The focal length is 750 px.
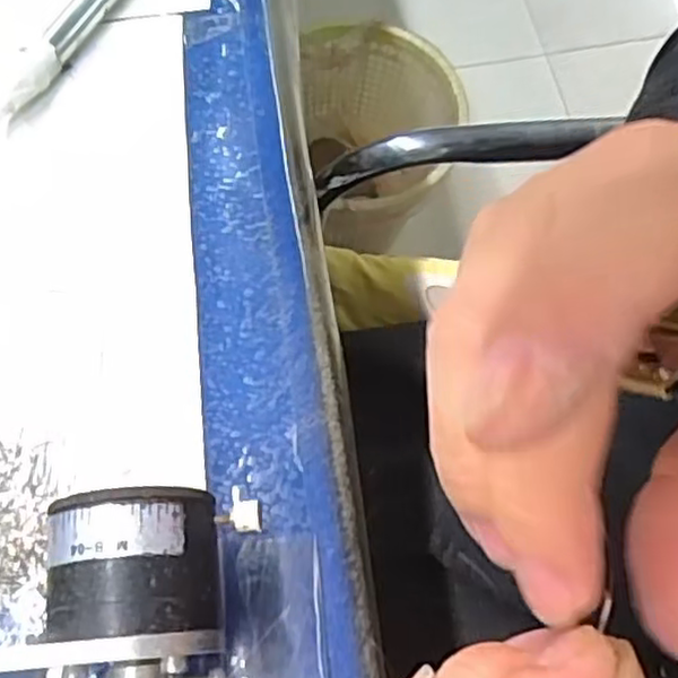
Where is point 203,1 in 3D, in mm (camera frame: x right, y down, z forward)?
(-61, -153, 333)

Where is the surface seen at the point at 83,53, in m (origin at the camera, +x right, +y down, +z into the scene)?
(-0.113, -0.126, 0.318)

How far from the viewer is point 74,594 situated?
182mm

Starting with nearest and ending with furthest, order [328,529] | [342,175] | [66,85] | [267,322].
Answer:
1. [328,529]
2. [267,322]
3. [66,85]
4. [342,175]

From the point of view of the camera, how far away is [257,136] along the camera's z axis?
0.31 metres

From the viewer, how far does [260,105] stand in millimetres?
313

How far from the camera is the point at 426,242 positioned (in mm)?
1034

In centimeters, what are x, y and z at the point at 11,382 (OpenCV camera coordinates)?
(-11.9, 1.6, 26.3)

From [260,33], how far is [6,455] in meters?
0.21

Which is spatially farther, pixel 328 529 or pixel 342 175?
pixel 342 175

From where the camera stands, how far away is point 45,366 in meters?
0.27

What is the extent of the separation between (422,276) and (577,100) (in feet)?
2.74

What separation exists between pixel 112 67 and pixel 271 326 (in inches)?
5.58

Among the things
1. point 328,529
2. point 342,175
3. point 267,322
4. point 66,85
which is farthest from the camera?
point 342,175

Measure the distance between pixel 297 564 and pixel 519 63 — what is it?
3.832 feet

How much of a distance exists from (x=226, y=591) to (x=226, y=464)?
0.136 feet

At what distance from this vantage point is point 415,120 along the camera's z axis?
1.02 metres

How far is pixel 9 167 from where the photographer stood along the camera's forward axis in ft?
0.97

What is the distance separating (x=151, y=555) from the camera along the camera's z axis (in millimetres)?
186

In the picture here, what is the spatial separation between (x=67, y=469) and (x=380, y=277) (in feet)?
1.18

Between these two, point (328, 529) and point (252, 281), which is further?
point (252, 281)

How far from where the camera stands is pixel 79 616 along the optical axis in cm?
17.9
